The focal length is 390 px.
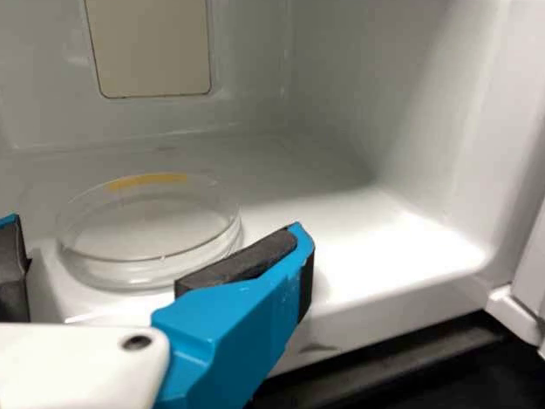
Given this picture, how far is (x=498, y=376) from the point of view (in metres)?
0.234

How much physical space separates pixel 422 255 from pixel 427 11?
138mm

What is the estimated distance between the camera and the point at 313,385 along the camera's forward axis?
19.4 cm

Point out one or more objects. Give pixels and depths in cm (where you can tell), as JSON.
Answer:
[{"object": "incubator", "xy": [411, 125], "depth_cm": 25.9}, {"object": "petri dish", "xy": [148, 225]}]

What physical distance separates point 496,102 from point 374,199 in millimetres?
98

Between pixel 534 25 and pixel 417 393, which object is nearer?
pixel 534 25

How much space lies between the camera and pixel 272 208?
0.852 ft

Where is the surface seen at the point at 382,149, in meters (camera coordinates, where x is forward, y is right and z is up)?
(0.292, 0.082, 0.041)

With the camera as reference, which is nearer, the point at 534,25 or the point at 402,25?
the point at 534,25

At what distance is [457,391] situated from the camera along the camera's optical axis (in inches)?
8.86

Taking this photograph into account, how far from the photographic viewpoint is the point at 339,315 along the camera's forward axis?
188mm

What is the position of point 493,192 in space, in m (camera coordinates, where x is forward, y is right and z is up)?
(0.207, 0.115, 0.006)

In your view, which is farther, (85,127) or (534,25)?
(85,127)

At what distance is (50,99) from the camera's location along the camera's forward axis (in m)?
0.338

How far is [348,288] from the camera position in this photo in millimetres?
190

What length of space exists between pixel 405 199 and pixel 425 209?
1.8 cm

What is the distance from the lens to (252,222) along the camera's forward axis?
0.244 metres

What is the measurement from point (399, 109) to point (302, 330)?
16.5 centimetres
